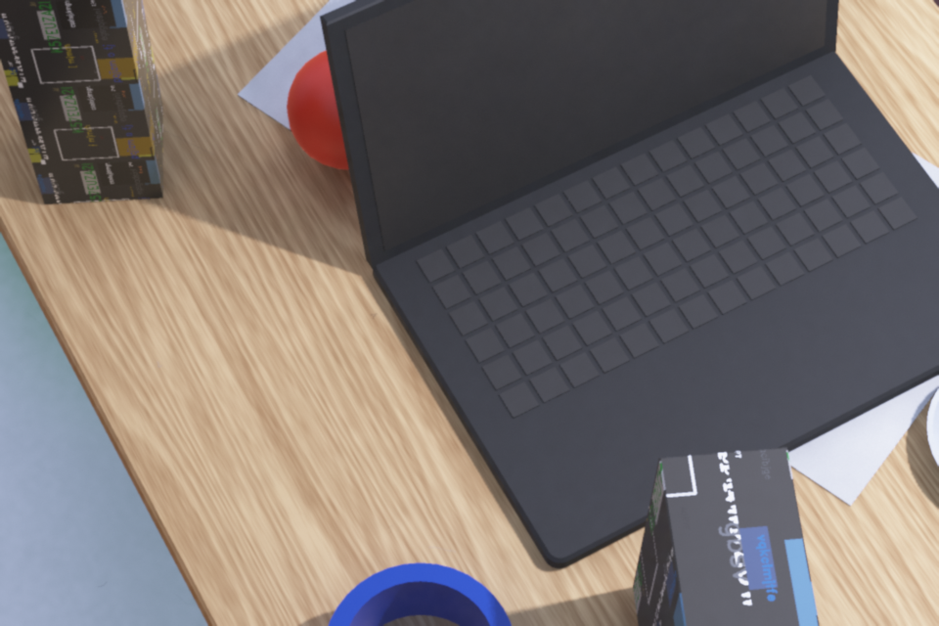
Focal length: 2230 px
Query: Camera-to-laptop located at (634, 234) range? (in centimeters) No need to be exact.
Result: Maybe 126 cm.
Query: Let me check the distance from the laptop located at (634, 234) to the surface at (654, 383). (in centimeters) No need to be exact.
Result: Close to 9 cm.
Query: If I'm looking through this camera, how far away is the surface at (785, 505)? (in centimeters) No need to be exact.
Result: Close to 102 cm.
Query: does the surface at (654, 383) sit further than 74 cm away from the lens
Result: Yes
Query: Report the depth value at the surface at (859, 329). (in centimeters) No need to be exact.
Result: I'd say 123 cm.
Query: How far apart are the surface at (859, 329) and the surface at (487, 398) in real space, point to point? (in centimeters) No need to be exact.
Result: ~21 cm
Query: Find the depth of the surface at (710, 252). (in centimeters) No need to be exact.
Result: That's 126 cm.
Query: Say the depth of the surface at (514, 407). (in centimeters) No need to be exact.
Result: 121 cm from the camera.
